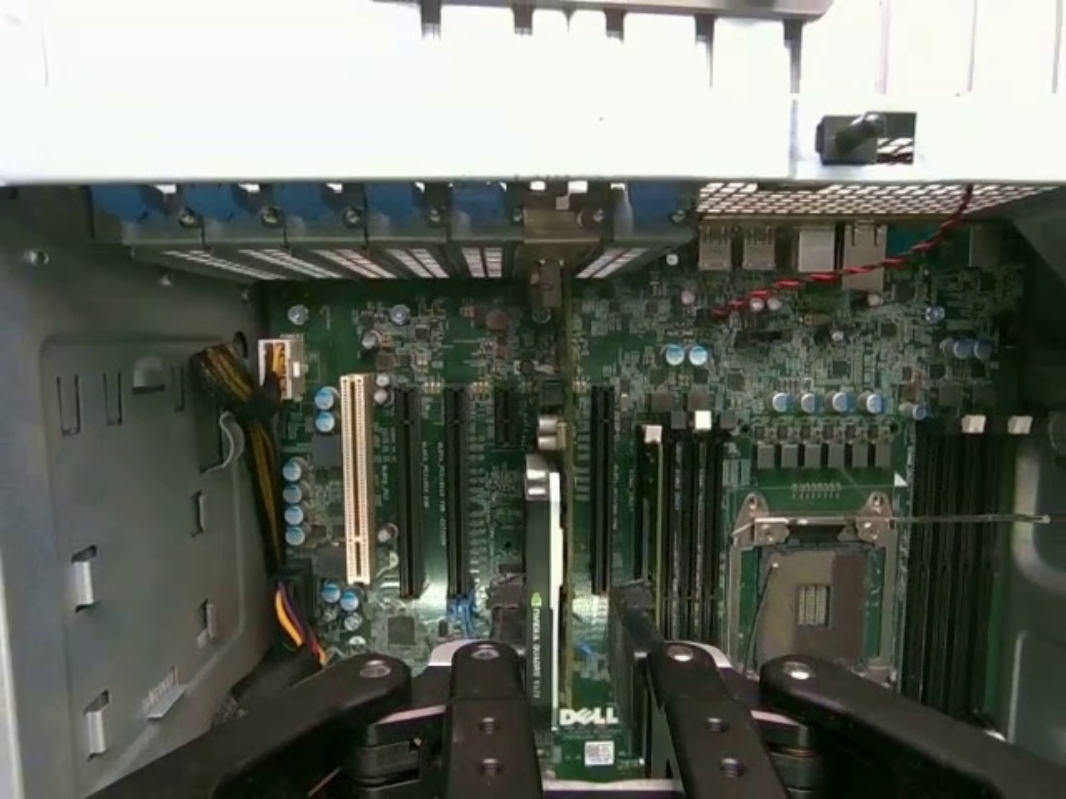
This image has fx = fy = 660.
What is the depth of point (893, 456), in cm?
28.6
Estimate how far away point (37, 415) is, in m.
0.142
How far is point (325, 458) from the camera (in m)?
0.271
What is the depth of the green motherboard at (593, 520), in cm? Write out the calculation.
Physical size ~ 27.1 cm
Edge pixels: (289, 543), (913, 496)
Apparent size = sqrt((913 - 289)**2 + (543 - 496)**2) = 626 px
Depth = focal length * physical size / apparent size = 660 * 27.1 / 626 = 28.6 cm
